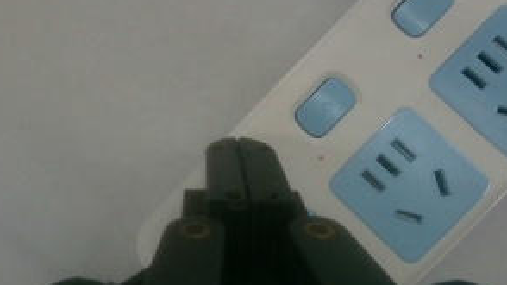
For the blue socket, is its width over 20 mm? yes
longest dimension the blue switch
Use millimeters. 18
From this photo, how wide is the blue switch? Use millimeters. 11
